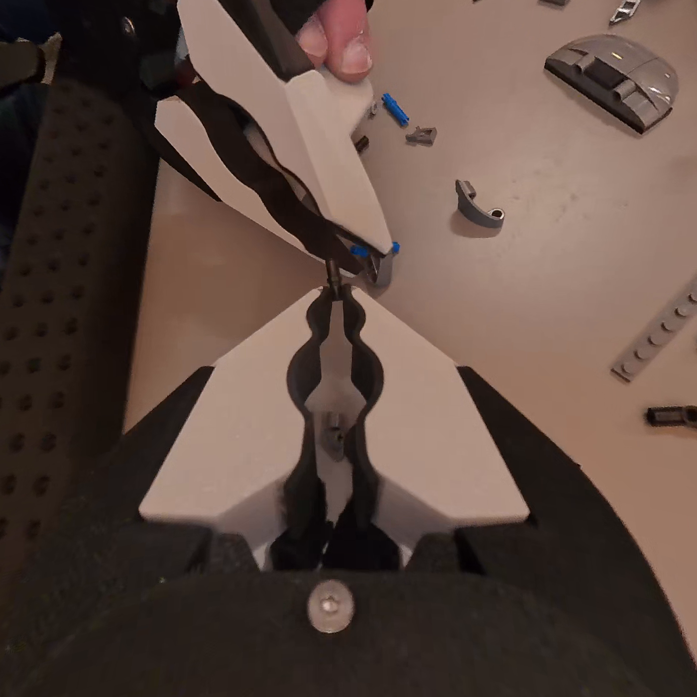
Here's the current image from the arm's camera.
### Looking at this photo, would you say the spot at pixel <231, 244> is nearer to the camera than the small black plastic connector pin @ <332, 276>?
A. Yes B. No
B.

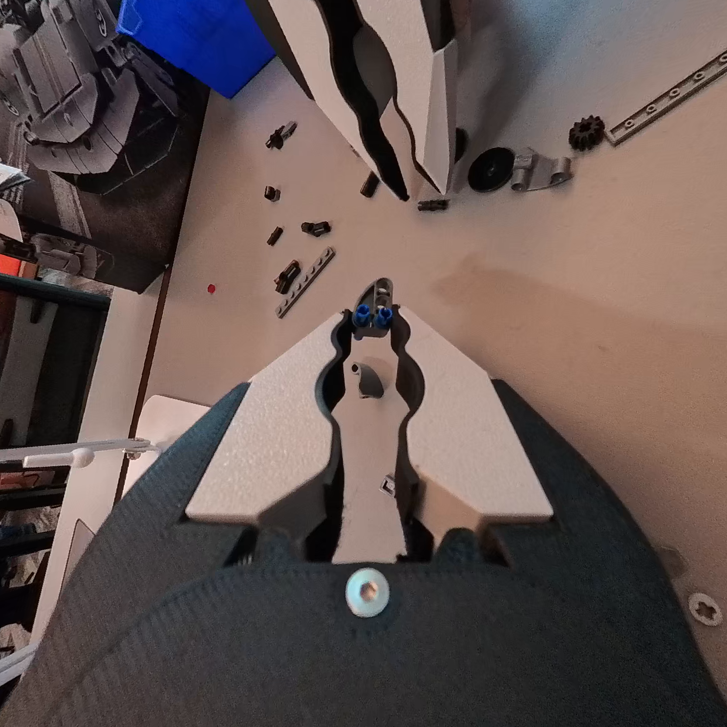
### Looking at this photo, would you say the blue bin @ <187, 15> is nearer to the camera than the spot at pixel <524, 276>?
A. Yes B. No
B.

